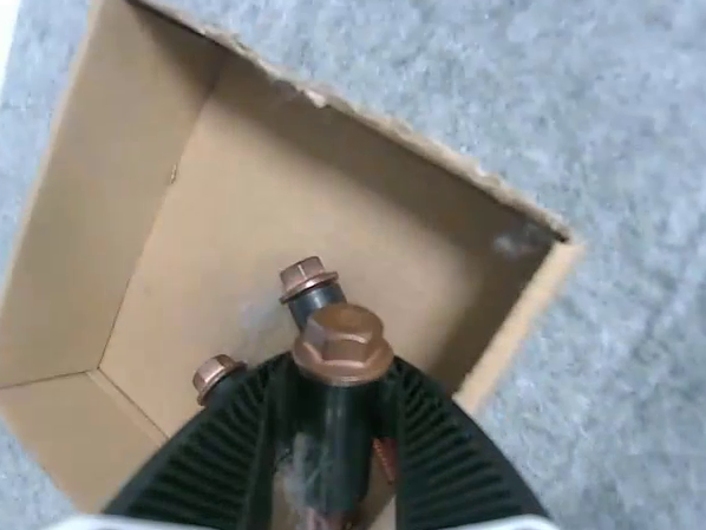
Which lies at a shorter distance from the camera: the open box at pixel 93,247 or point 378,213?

Point 378,213, by the look of it.

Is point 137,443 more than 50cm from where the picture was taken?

No

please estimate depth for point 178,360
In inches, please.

8.4in or so.

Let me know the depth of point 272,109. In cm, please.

It's 18.7cm away.

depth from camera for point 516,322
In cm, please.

The camera is 11.6cm from point 516,322.

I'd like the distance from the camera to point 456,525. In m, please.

Roughly 0.078m from the viewpoint.

